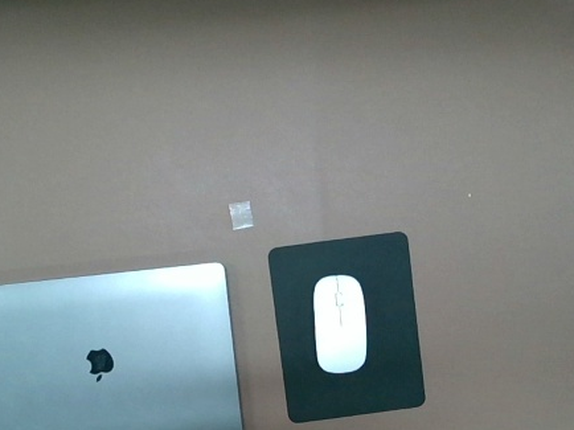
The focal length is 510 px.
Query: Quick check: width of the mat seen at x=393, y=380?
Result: 16.3 cm
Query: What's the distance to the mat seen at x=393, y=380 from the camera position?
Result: 60.5 cm
